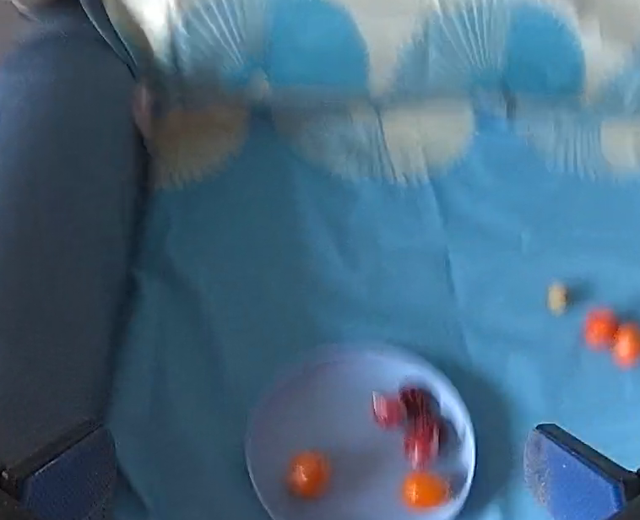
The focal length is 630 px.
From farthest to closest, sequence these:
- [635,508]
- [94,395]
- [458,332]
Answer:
[458,332] > [94,395] > [635,508]

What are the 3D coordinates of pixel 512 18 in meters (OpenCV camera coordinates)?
(0.239, -0.302, 0.721)

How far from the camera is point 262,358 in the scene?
0.60m

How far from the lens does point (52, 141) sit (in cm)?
58.3

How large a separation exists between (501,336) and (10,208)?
0.49 metres

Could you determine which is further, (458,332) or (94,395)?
(458,332)

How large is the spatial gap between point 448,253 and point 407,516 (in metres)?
0.30

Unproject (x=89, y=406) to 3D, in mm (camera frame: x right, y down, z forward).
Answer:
(-199, 126, 509)

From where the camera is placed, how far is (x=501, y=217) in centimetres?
71.3

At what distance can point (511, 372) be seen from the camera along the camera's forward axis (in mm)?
590

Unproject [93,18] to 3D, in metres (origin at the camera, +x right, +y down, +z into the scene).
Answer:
(-0.273, -0.292, 0.685)

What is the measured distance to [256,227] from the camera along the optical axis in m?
0.70

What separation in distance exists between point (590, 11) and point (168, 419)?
0.69m

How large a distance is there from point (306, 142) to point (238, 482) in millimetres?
437

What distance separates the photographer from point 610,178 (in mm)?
754

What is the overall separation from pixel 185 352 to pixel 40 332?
16.2 centimetres

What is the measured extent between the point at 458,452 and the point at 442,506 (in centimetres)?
5.3

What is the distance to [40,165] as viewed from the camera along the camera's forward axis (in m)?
0.56

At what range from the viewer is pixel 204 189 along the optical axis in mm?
741

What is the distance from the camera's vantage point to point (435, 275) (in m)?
0.66

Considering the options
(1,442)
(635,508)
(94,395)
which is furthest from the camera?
(94,395)

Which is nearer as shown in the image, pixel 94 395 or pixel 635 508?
pixel 635 508

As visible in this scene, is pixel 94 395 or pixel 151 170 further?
pixel 151 170
